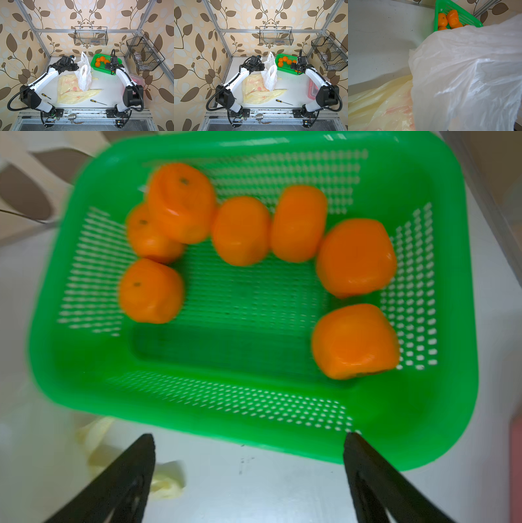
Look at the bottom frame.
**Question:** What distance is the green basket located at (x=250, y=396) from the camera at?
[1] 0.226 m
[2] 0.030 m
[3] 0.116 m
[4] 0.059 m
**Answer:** [1] 0.226 m

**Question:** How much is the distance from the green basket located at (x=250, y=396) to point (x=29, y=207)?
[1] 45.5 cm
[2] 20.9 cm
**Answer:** [1] 45.5 cm

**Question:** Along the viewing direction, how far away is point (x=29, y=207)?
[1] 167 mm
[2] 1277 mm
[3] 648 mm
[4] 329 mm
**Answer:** [4] 329 mm

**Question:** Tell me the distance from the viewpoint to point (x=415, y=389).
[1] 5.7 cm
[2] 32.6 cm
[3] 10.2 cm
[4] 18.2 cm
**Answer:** [4] 18.2 cm

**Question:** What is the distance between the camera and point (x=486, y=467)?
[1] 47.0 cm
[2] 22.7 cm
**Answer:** [2] 22.7 cm

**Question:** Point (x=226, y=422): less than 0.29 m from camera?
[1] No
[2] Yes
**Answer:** [2] Yes

